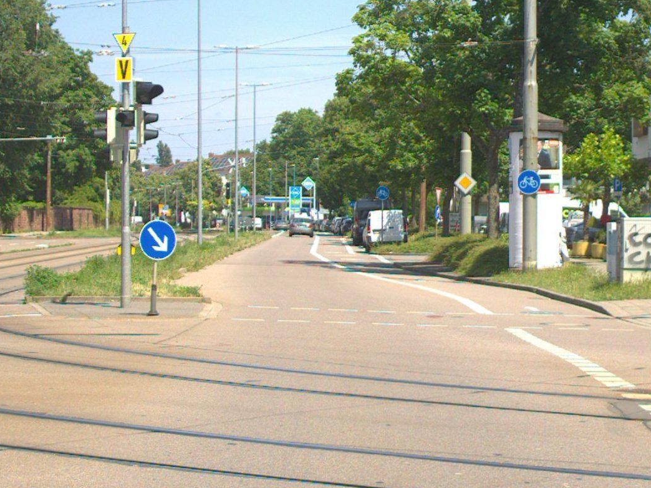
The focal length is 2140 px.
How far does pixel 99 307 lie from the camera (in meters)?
32.9

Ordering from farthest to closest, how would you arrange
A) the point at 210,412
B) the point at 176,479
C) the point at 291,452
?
the point at 210,412
the point at 291,452
the point at 176,479

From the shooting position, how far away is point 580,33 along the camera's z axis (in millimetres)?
59551

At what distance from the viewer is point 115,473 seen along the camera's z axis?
478 inches

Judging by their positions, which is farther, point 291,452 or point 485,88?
point 485,88

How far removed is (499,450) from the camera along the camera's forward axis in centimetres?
1361

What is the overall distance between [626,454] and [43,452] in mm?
3665

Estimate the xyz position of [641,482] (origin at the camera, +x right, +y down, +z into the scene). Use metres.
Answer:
(1.80, 1.35, 12.16)

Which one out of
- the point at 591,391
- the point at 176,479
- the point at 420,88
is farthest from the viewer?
the point at 420,88

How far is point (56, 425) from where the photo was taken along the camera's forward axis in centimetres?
1494

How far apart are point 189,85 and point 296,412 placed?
19.0 meters

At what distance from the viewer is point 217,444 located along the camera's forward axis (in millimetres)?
13890

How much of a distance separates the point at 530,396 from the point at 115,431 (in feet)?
15.3

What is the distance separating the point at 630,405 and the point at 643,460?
4196 mm

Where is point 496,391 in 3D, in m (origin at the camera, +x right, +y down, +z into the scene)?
(1.48, 1.27, 18.58)

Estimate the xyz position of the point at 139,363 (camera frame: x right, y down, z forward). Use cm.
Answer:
(-186, 118, 2143)

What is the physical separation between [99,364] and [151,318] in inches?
364

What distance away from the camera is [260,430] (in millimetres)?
14752

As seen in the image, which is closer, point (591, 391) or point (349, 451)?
point (349, 451)

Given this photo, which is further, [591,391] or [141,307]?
[141,307]

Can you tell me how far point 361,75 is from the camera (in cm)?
6975

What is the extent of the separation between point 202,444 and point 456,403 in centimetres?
373

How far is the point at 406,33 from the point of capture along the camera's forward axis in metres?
65.1
